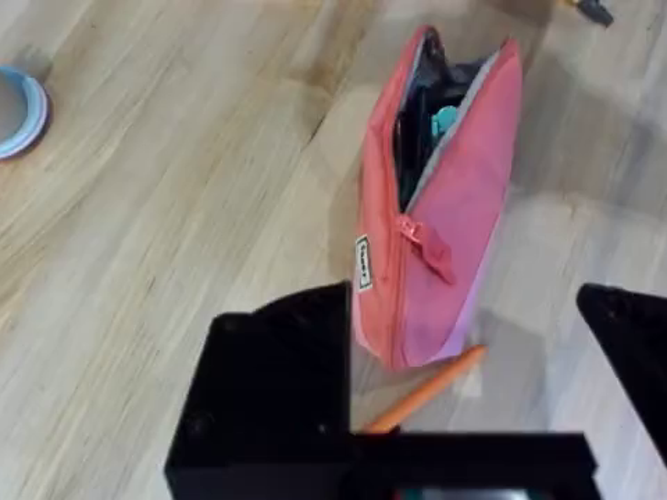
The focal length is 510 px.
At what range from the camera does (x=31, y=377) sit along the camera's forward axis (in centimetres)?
36.7

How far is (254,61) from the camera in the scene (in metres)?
0.428

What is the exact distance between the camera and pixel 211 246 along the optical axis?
387mm

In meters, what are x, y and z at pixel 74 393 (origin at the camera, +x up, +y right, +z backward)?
(-0.101, -0.182, -0.363)

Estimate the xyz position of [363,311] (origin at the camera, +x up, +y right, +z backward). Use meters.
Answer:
(-0.041, 0.020, -0.334)

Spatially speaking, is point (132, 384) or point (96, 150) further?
point (96, 150)

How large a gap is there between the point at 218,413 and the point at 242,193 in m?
0.296

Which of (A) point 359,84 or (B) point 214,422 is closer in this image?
(B) point 214,422

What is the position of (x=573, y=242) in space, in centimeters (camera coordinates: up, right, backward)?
(0.6, 18.2, -37.9)

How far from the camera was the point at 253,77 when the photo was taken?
16.70 inches

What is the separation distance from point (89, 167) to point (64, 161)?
21 mm

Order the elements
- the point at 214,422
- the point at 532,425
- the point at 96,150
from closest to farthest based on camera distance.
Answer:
the point at 214,422, the point at 532,425, the point at 96,150

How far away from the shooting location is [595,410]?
1.138 feet

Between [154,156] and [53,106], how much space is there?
3.86 inches

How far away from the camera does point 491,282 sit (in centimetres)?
37.2

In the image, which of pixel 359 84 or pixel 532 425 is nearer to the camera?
pixel 532 425

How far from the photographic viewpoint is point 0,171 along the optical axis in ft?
1.343

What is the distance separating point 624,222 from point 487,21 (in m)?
0.204

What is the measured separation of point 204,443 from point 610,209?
0.374 meters

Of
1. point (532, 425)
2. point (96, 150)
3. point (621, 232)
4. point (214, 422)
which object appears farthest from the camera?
point (96, 150)

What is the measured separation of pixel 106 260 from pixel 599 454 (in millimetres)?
381

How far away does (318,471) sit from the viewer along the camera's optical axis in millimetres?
101

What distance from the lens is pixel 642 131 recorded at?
0.401 meters
